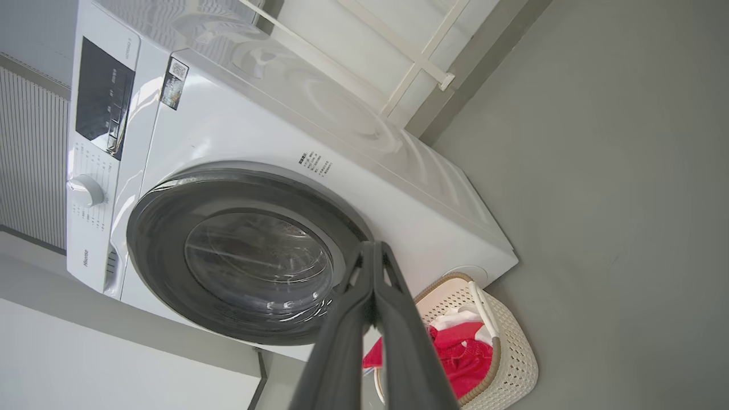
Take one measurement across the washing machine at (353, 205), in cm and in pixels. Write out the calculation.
True size ≈ 81.6 cm
Opposite edges: (70, 118), (514, 255)
Size in pixels = √((514 - 70)² + (255 - 118)²) = 465 px
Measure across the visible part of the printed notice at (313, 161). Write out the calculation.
True size ≈ 4.8 cm
Opposite edges: (301, 155), (329, 170)
Size in pixels = √((329 - 301)² + (170 - 155)²) = 32 px
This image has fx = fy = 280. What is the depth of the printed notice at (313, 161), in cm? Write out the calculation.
Depth = focal length × true size / size in pixels = 280 × 4.8 / 32 = 42.0 cm
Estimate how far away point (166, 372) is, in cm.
169.8
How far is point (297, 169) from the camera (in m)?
0.452
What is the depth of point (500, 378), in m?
0.406
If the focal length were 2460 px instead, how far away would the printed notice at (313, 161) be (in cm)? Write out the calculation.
Depth = focal length × true size / size in pixels = 2460 × 4.8 / 32 = 369.0 cm
